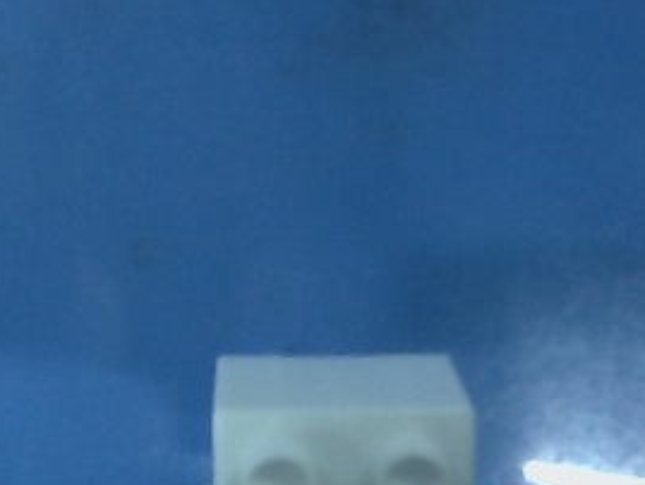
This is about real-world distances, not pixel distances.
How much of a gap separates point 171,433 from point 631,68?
0.097m

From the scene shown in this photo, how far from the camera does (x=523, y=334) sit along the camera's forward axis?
0.189m

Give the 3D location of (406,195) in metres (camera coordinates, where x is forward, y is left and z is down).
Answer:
(0.184, -0.014, -0.008)

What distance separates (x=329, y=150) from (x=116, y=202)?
3.6 cm

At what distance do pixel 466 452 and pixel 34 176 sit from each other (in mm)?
87

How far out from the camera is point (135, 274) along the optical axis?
0.185 meters

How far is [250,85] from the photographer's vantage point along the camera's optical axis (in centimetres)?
18.0

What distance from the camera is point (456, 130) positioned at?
0.182 meters

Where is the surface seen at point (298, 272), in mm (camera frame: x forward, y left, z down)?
(186, 4, 5)

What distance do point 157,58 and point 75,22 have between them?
0.014m

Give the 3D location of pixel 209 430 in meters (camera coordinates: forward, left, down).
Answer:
(0.191, 0.019, 0.032)

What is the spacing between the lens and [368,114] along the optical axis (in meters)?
0.181

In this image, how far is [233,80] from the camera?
0.180 metres

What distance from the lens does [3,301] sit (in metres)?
0.186

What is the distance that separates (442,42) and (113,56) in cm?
5.3

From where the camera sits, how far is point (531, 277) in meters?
0.188

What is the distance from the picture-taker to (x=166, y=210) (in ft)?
0.602
